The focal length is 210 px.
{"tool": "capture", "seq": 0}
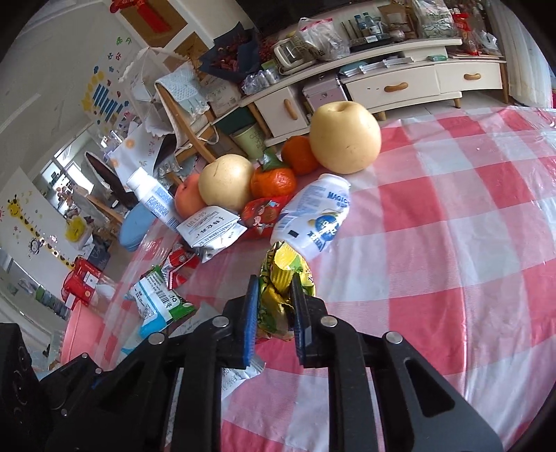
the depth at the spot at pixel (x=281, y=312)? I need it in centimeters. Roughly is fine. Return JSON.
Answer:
{"answer_cm": 11}
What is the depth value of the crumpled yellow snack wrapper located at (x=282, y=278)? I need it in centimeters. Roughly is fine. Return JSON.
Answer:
{"answer_cm": 11}
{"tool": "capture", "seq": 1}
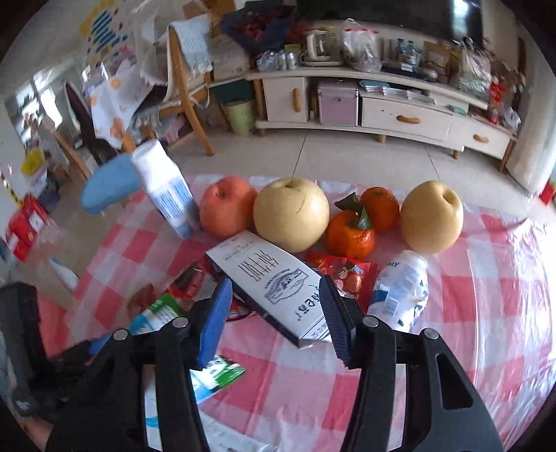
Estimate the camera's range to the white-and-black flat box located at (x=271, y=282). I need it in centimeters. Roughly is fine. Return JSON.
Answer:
{"answer_cm": 17}
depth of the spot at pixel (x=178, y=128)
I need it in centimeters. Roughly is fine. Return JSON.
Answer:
{"answer_cm": 151}
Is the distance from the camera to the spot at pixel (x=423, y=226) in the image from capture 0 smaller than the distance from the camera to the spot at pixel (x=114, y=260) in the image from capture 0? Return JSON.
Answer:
{"answer": true}
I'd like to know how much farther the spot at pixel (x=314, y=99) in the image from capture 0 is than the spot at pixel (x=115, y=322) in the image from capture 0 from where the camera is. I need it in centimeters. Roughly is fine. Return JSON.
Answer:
{"answer_cm": 72}
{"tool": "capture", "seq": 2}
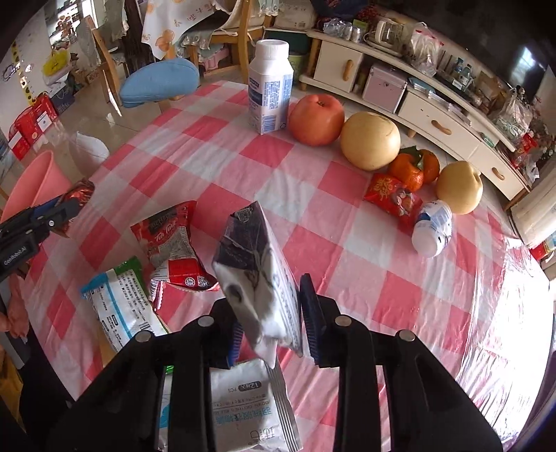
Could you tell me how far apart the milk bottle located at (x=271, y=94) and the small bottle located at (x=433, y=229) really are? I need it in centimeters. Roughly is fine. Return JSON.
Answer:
{"answer_cm": 25}
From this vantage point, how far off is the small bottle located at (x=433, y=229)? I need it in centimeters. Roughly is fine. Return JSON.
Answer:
{"answer_cm": 19}
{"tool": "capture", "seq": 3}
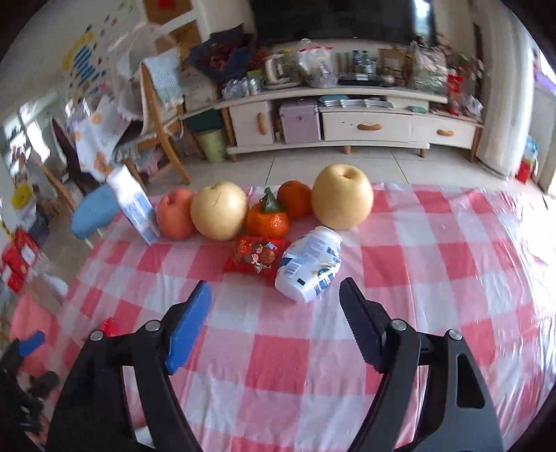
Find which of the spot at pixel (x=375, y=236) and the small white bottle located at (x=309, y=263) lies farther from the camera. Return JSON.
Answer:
{"answer": "spot at pixel (x=375, y=236)"}
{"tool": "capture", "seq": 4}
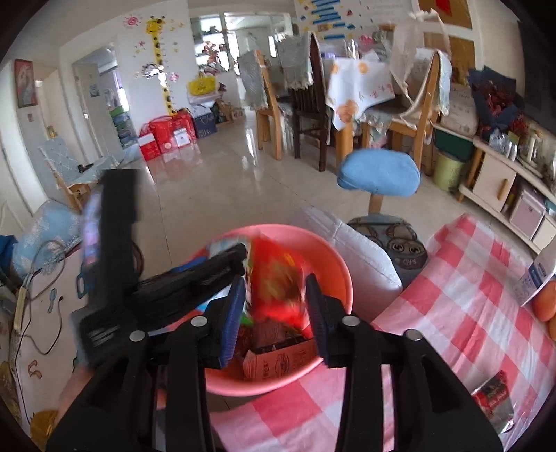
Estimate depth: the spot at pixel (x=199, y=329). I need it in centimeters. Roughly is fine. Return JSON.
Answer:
{"answer_cm": 7}
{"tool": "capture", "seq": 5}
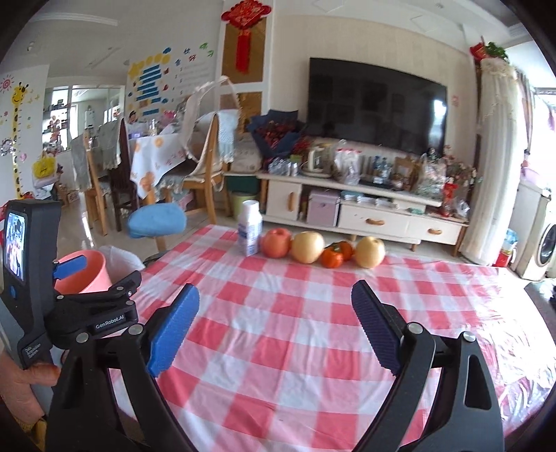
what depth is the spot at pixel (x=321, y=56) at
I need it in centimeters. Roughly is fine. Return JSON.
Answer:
{"answer_cm": 132}
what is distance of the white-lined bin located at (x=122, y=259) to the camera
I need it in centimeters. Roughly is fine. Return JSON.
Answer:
{"answer_cm": 45}
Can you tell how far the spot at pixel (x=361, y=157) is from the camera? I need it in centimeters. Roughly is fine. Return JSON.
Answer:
{"answer_cm": 148}
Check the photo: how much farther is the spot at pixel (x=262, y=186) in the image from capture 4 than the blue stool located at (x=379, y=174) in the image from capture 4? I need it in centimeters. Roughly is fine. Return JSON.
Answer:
{"answer_cm": 86}
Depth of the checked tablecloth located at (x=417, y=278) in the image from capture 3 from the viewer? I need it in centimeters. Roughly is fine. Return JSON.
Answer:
{"answer_cm": 20}
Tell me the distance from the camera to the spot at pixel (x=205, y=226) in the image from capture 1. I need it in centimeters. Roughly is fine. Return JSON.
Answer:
{"answer_cm": 24}
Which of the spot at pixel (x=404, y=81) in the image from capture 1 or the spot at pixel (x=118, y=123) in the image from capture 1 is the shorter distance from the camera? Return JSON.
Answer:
{"answer": "spot at pixel (x=404, y=81) in the image from capture 1"}
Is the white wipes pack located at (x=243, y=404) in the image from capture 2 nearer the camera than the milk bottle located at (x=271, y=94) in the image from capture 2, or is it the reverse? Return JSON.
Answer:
{"answer": "white wipes pack"}
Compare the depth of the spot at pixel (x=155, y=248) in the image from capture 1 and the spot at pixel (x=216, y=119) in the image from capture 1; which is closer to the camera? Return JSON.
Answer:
{"answer": "spot at pixel (x=155, y=248) in the image from capture 1"}
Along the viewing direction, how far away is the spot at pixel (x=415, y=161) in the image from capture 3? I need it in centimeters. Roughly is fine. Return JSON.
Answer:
{"answer_cm": 110}
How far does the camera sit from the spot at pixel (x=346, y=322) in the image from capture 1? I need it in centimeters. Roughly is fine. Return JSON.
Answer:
{"answer_cm": 7}
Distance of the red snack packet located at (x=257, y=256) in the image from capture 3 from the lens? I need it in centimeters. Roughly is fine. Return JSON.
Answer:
{"answer_cm": 24}
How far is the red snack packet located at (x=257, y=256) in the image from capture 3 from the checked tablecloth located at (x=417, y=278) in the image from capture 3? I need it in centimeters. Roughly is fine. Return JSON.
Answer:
{"answer_cm": 19}
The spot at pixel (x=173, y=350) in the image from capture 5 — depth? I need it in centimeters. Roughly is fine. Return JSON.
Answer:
{"answer_cm": 8}
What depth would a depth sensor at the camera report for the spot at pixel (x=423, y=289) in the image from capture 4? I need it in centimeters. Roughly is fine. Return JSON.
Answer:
{"answer_cm": 24}
